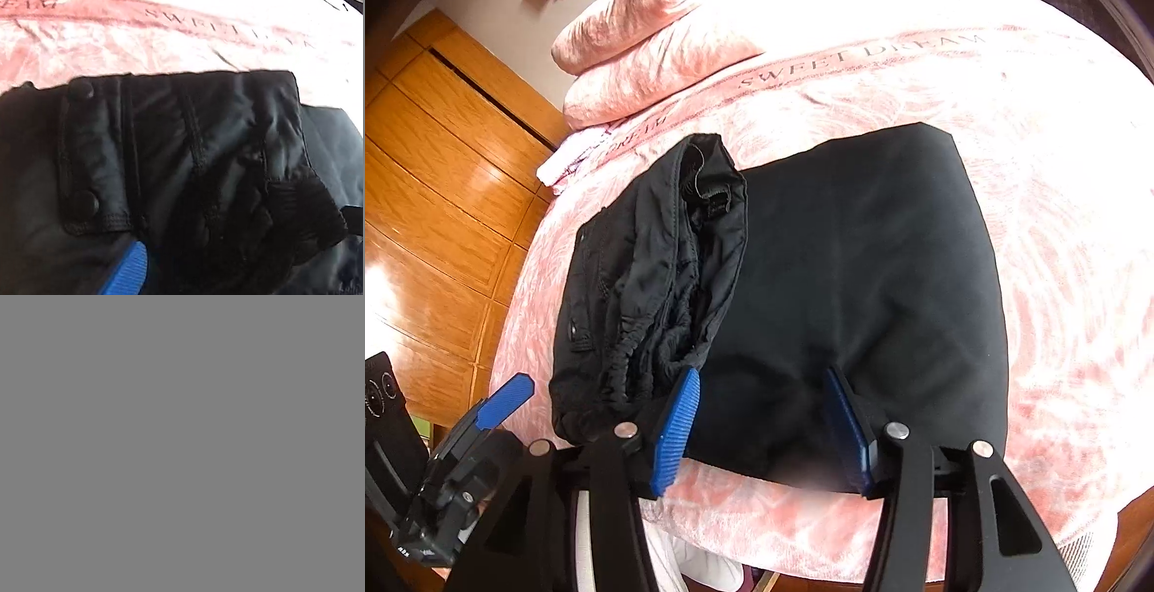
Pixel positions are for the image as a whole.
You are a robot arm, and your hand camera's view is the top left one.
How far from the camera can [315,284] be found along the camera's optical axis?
0.19m

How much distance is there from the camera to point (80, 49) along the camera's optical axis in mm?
414

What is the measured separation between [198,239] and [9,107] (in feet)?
0.59

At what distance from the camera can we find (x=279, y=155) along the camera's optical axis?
0.655 ft

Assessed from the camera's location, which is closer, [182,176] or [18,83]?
[182,176]

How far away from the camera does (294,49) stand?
22.08 inches

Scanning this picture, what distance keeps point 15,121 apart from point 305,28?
678 mm

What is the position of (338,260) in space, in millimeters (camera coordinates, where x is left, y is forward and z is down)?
(-113, 197, 85)

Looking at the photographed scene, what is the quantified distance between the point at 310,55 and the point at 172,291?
0.54m

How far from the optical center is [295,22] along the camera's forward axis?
0.69 metres

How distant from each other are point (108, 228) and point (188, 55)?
337 millimetres

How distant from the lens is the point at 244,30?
57.2cm

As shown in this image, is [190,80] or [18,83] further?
[18,83]

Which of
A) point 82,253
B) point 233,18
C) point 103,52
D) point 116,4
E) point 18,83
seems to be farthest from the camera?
point 233,18

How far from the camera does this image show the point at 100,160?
0.19 meters

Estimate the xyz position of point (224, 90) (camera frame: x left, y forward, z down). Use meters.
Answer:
(-0.031, 0.224, -0.042)

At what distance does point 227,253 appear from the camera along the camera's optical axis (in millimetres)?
178
